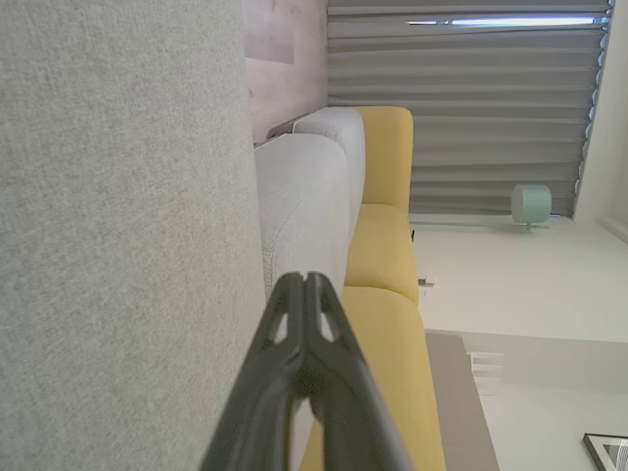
depth reading for the spot at (626, 141) = 3.32 m
depth reading for the spot at (20, 410) = 0.13 m
depth reading for the spot at (177, 58) = 0.23 m
depth reading for the spot at (357, 15) = 3.33 m
depth reading for the spot at (494, 86) = 3.36 m
depth reading for the spot at (625, 16) = 3.06 m
the spot at (207, 420) distance from viewpoint = 0.26 m
d(the spot at (357, 15), the spot at (20, 410)) = 3.66 m
